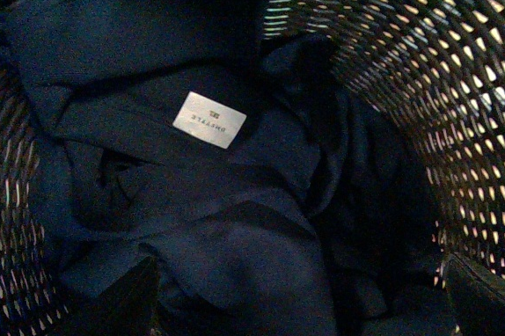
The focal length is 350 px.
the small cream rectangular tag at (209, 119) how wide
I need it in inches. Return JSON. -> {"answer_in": 1.0}
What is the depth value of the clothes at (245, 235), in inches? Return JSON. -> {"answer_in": 8.0}
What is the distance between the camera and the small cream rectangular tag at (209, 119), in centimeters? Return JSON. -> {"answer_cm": 20.9}
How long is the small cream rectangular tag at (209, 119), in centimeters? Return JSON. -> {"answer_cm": 3.7}
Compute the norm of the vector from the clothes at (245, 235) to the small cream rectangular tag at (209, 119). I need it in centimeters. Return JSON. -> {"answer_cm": 7.2}
